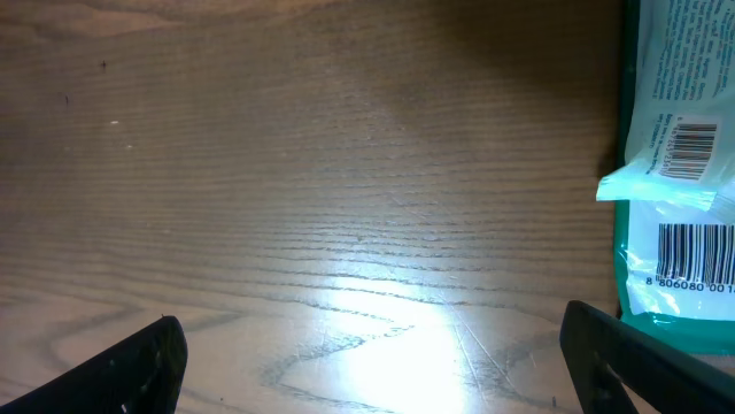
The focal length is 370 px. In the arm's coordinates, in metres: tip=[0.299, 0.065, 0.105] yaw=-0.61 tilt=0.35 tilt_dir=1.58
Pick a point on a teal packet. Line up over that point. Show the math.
Teal packet: pixel (674, 239)
Going straight down, the gripper lands at: (409, 238)
Gap right in the image ≈ 0.123 m
Gap up in the image ≈ 0.008 m
Image right, in the arm's axes = (cos(yaw), sin(yaw)) = (cos(-0.61), sin(-0.61)) = (0.820, -0.573)
Image up, in the arm's axes = (-sin(yaw), cos(yaw)) = (0.573, 0.820)
Move = gap right × image right + gap up × image up = 0.123 × (0.820, -0.573) + 0.008 × (0.573, 0.820) = (0.105, -0.064) m
Target = tip + move = (0.299, 0.065) + (0.105, -0.064) = (0.404, 0.001) m
Length of the move = √(0.105² + (-0.064)²) = 0.123 m
Already lined up (within 0.02 m)? 0.123 ≥ 0.02, so no
